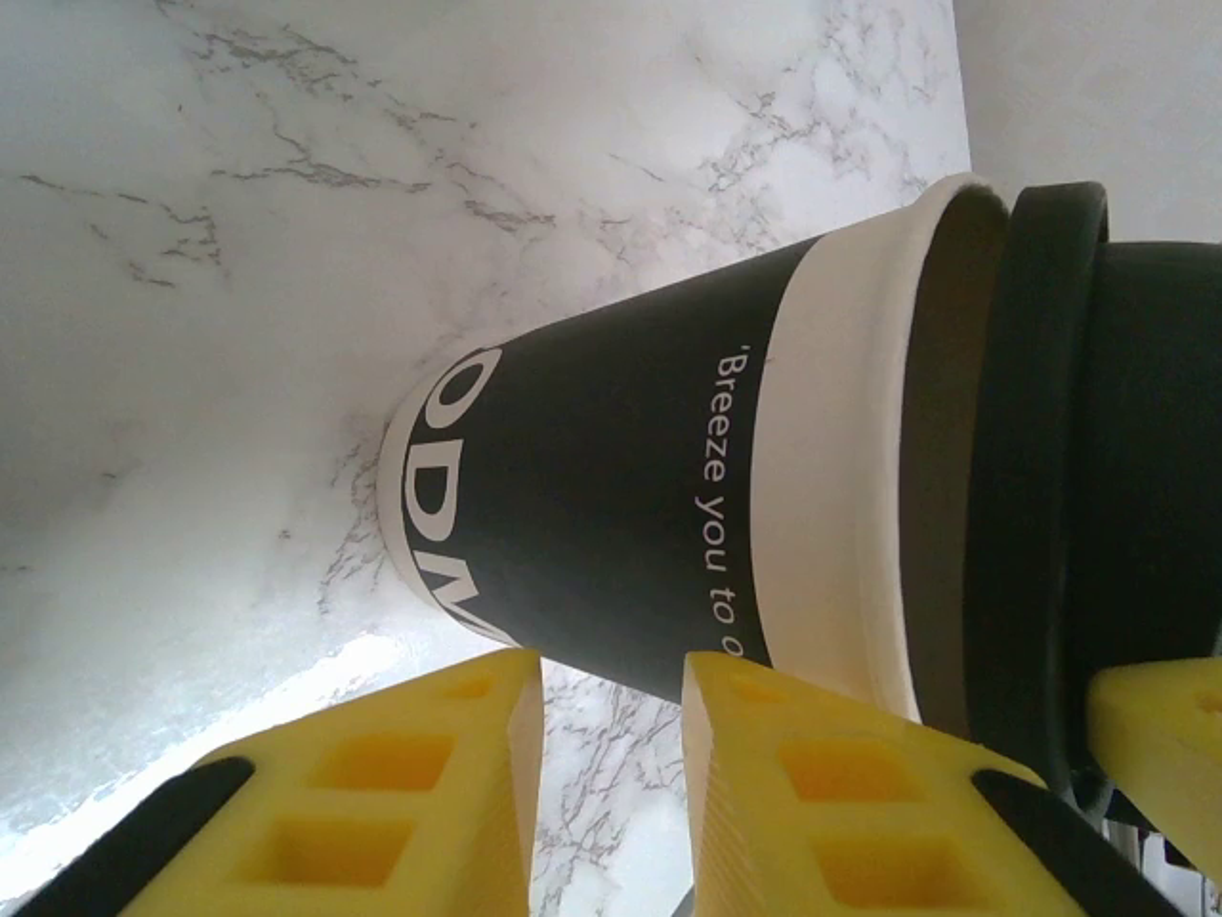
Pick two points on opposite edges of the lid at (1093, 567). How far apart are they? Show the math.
Real size ≈ 7.4 cm
Opposite edges: (1093, 186), (1093, 810)
Size in pixels = 810 − 186 = 624 px
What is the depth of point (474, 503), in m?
0.125
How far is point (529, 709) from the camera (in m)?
0.084
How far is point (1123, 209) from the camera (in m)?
0.534
